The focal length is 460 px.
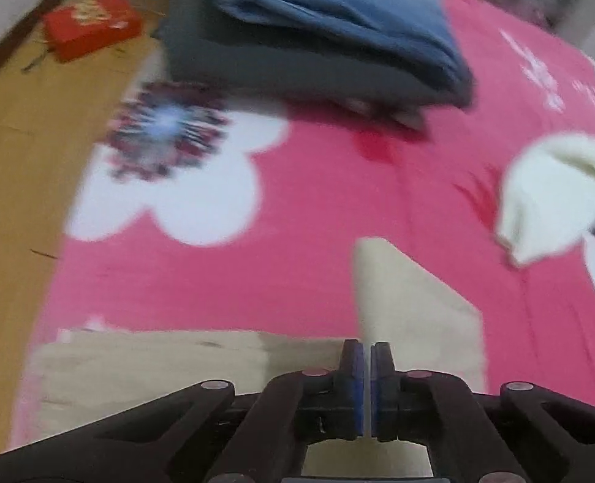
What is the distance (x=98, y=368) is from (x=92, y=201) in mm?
164

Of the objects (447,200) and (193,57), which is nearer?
(193,57)

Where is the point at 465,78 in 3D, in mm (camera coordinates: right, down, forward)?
(166, -167, 422)

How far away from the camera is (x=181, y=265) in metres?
0.342

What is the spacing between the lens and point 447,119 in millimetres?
510

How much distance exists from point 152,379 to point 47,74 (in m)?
1.073

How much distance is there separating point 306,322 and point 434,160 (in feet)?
0.782

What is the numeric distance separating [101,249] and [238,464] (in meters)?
0.315

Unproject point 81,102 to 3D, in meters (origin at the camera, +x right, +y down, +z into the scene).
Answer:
(-0.536, -0.332, 0.995)

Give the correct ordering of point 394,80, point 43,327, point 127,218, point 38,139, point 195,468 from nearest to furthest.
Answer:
point 195,468
point 43,327
point 127,218
point 394,80
point 38,139

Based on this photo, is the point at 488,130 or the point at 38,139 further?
the point at 38,139

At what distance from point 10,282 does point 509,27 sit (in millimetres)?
1040

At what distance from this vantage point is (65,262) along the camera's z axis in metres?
0.340

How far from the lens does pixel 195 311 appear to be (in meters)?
0.325

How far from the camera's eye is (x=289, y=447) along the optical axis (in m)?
0.075

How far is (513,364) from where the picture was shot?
0.362 metres

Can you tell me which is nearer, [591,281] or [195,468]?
[195,468]

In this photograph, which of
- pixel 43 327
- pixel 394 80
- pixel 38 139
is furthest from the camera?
pixel 38 139

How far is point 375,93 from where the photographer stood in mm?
415

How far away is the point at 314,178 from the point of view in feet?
1.341

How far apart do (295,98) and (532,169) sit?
0.961 ft

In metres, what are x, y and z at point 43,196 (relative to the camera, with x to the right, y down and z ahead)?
(-0.540, -0.094, 0.860)

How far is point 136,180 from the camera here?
0.378 meters
